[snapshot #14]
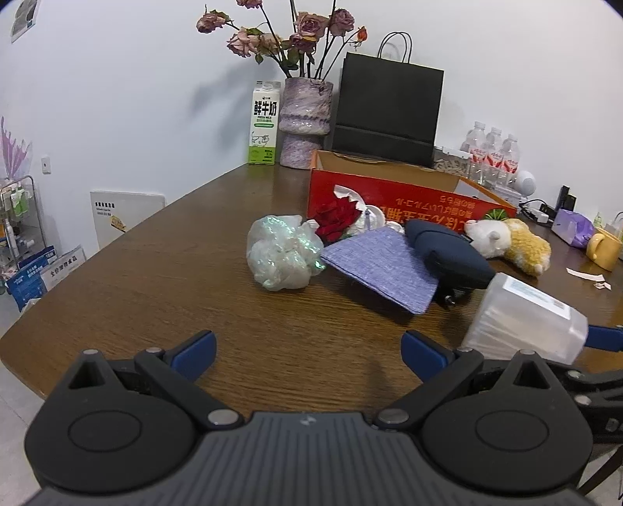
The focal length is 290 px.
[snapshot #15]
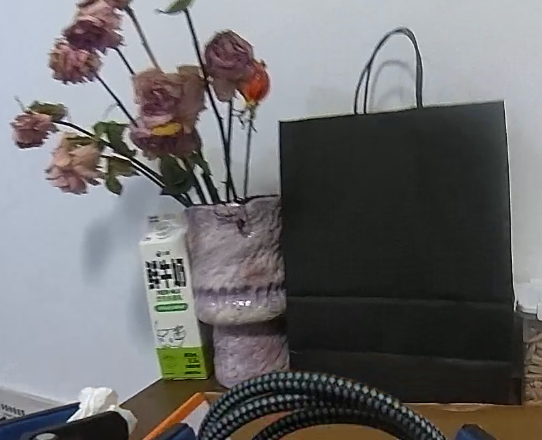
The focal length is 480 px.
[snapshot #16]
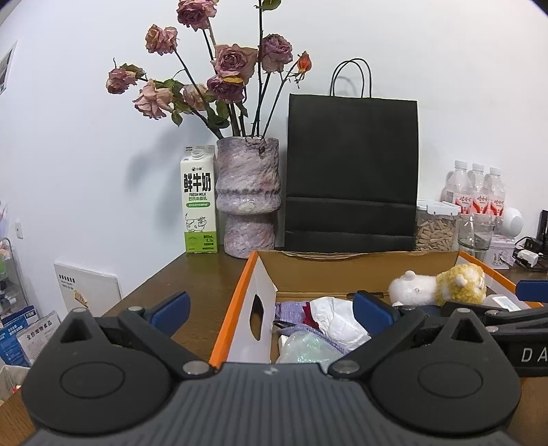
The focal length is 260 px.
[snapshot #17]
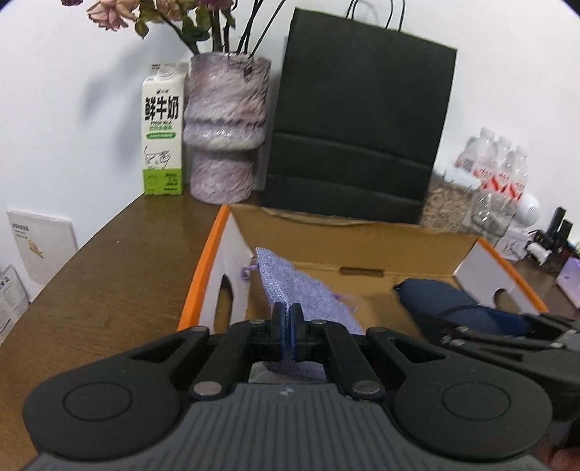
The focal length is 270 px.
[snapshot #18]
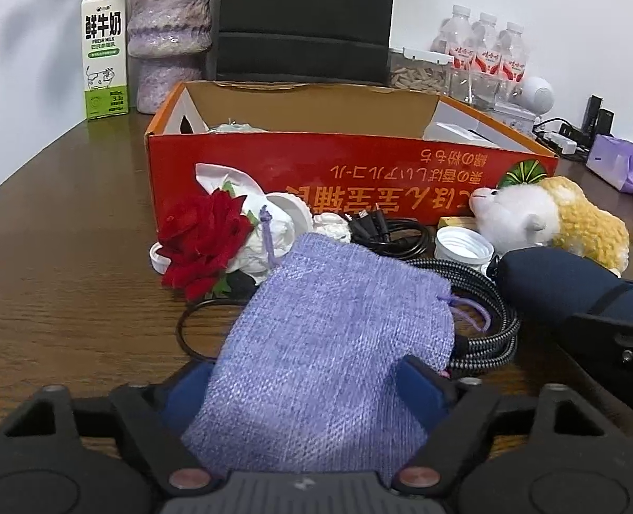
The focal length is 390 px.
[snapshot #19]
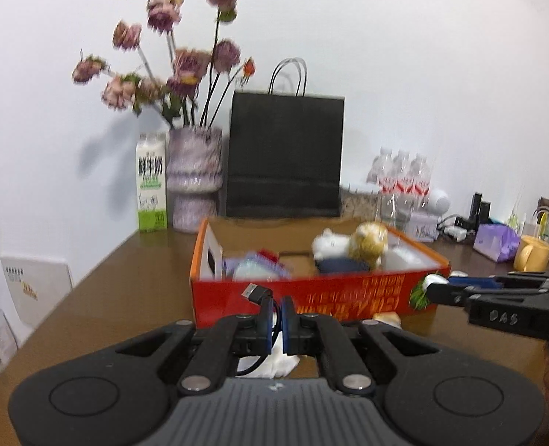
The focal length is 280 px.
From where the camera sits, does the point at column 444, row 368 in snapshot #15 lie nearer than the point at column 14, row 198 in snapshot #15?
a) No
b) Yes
b) Yes
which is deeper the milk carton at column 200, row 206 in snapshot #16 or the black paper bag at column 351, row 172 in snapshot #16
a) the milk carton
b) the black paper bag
a) the milk carton
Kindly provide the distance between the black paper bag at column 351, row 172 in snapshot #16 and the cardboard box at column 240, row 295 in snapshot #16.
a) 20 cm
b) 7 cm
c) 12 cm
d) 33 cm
d) 33 cm
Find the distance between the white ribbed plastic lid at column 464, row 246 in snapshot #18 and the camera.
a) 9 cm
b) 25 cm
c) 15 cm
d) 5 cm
b) 25 cm
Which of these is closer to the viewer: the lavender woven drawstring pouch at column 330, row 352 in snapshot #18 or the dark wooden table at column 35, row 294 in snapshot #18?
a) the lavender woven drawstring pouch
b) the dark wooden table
a) the lavender woven drawstring pouch
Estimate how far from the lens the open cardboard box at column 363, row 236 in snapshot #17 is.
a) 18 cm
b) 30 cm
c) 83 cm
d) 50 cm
b) 30 cm
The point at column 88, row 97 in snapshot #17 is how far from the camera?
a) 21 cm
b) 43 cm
b) 43 cm
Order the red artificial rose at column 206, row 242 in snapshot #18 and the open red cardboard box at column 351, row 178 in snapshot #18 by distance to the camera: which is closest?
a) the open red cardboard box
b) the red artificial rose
b) the red artificial rose
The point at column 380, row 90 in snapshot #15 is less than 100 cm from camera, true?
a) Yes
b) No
a) Yes
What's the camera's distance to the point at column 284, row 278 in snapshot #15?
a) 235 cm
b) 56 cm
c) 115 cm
b) 56 cm
